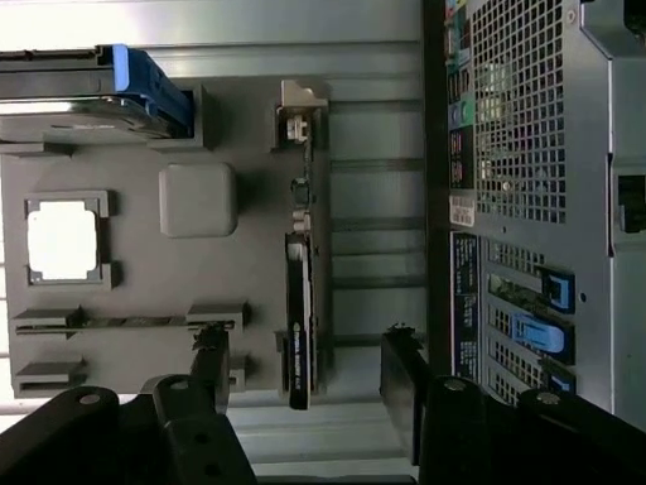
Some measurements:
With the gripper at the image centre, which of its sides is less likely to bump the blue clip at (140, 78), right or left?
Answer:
right
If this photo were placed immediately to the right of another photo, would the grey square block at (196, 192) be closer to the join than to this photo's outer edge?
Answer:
yes
